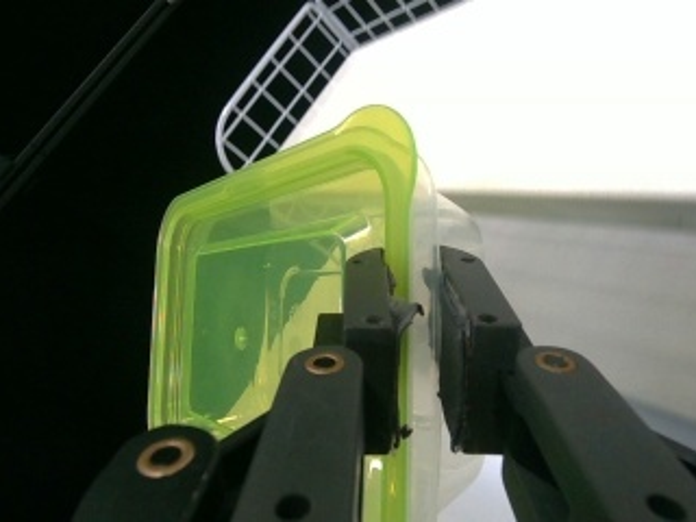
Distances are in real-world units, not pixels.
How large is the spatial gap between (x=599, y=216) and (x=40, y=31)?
1114 mm

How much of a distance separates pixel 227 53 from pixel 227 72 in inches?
1.77

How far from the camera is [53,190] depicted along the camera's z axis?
1029 mm

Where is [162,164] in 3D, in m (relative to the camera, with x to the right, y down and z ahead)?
(-0.436, -0.228, 1.132)

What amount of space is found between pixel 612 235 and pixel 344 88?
9.54 inches

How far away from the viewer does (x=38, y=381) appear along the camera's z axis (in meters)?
1.082

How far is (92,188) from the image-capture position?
1.069 metres

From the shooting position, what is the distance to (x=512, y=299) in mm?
373

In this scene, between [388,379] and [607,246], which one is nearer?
[388,379]

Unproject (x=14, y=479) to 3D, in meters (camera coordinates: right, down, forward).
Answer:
(-0.749, 0.492, 1.091)

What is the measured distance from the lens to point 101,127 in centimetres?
105.3

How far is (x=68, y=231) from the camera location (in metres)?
1.060

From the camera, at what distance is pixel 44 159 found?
100.9 centimetres

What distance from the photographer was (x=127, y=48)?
3.443 ft

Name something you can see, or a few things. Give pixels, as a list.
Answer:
- container (268, 305)

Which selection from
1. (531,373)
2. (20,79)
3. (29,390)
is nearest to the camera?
(531,373)

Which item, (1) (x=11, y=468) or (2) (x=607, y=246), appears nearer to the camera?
(2) (x=607, y=246)

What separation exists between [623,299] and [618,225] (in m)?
0.064
